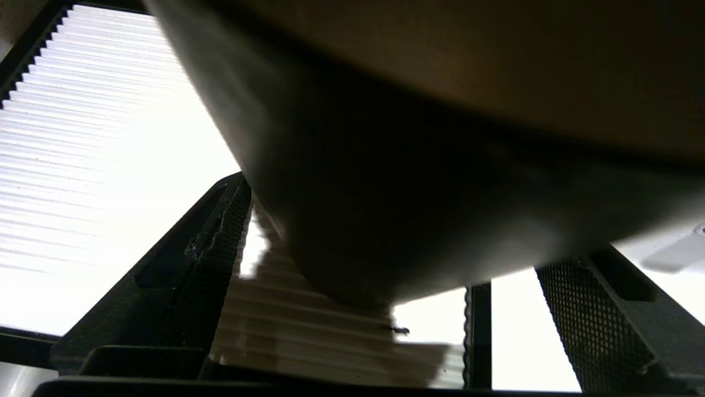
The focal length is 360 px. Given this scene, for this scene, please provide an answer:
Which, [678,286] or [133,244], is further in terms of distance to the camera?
[678,286]

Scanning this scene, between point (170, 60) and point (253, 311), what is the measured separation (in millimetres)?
120

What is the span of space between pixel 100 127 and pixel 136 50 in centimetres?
4.4

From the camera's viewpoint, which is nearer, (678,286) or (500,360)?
(500,360)

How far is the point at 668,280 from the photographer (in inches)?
13.76

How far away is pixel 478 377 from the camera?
0.115m

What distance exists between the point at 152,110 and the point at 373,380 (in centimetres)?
13.7

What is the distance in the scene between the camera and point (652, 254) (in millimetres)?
332

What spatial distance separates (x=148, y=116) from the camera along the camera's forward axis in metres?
0.148

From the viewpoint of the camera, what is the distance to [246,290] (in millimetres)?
122

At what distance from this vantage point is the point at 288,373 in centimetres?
11.2

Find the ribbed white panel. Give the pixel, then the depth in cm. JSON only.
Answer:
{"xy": [99, 166], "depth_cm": 13.8}

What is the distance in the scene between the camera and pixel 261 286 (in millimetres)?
123

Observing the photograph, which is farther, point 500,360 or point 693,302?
point 693,302

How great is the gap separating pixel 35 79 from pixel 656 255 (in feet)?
1.539

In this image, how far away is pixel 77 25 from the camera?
16.9cm

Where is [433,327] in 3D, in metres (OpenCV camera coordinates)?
(0.028, 0.042, 0.121)

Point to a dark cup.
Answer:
(385, 182)

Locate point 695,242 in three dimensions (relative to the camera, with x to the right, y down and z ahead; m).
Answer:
(0.302, 0.034, 0.311)
